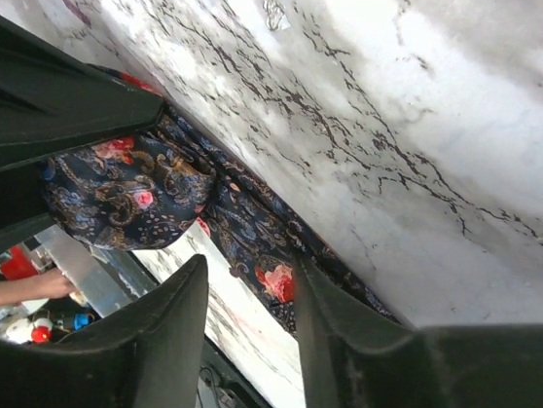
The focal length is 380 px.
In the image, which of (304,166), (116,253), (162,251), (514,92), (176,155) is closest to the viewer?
(514,92)

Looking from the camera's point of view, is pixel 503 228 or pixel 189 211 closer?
pixel 503 228

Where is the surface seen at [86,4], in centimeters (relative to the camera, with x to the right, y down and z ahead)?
(-7.4, -8.0, 15.1)

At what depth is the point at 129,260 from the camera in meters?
0.360

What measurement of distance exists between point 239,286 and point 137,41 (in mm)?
133

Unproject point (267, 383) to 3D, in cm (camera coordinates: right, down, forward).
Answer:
(-0.3, 13.6, 28.7)

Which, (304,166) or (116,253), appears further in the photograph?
(116,253)

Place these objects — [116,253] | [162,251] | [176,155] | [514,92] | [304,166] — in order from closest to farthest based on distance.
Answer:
[514,92] → [304,166] → [176,155] → [162,251] → [116,253]

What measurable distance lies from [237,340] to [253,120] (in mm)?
196

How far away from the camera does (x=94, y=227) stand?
5.77 inches

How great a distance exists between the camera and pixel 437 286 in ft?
0.370

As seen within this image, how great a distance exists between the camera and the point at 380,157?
0.100 metres

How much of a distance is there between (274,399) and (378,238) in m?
0.233

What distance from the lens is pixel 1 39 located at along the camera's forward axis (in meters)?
0.131

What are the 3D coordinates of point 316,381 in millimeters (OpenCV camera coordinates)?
(10, 41, 88)

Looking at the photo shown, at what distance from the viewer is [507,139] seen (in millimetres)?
77

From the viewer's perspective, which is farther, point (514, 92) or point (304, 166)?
point (304, 166)

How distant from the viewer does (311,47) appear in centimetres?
9.5

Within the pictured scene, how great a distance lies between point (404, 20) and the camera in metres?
0.077

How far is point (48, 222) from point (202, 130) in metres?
0.076

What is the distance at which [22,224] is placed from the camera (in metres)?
0.149
